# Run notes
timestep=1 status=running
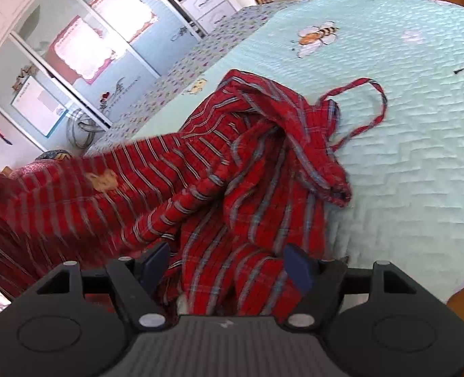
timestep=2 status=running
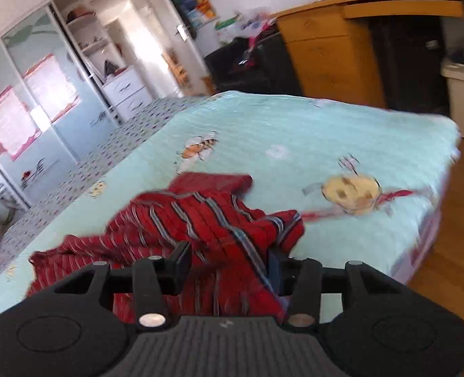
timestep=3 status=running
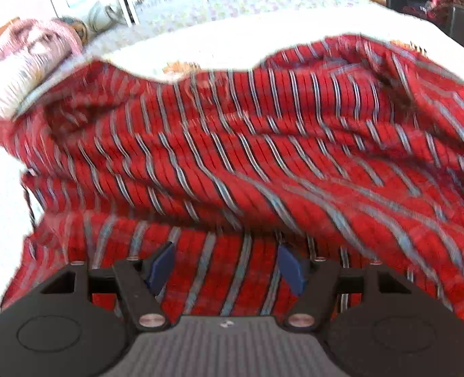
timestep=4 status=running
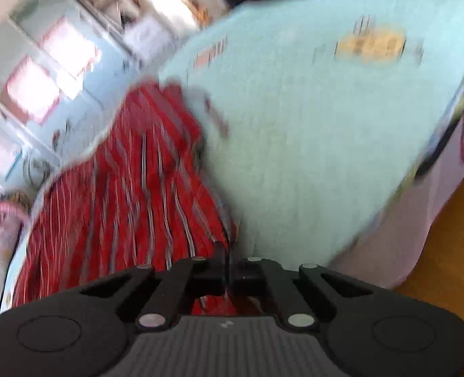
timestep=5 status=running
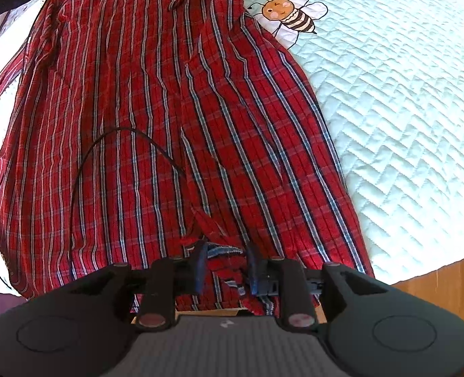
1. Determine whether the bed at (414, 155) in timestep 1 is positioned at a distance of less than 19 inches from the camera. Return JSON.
{"value": true}
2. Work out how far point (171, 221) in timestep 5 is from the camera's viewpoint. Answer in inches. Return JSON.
{"value_in": 10.6}
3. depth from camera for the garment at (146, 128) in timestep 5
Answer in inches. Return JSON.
{"value_in": 11.6}
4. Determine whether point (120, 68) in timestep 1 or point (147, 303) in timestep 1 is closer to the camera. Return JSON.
{"value": "point (147, 303) in timestep 1"}
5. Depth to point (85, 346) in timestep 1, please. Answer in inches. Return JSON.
{"value_in": 1.6}
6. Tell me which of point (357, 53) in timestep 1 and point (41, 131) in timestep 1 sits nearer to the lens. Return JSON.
{"value": "point (357, 53) in timestep 1"}
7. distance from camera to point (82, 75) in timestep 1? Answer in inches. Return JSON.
{"value_in": 78.2}
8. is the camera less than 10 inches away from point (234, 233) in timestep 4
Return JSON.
{"value": true}
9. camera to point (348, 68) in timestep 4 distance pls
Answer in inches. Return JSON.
{"value_in": 10.1}
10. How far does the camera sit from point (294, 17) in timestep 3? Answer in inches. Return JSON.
{"value_in": 25.7}
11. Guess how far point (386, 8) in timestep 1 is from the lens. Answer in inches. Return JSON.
{"value_in": 14.6}
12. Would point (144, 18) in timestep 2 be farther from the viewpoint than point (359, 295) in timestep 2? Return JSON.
{"value": true}
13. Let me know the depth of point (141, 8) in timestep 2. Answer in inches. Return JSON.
{"value_in": 85.3}
